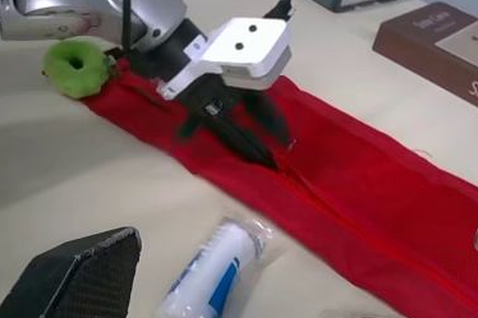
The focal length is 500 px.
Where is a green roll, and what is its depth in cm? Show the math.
Location: (76, 65)
Edges: (54, 45), (100, 90)
Span in pixels = sqrt((100 - 54)**2 + (90 - 45)**2) = 64 px
True span ~ 5.7 cm
Distance = focal length * true span / span in pixels = 500 * 5.7 / 64 = 44.5 cm
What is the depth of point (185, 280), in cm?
31.3
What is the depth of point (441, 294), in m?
0.354
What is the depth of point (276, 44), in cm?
35.9
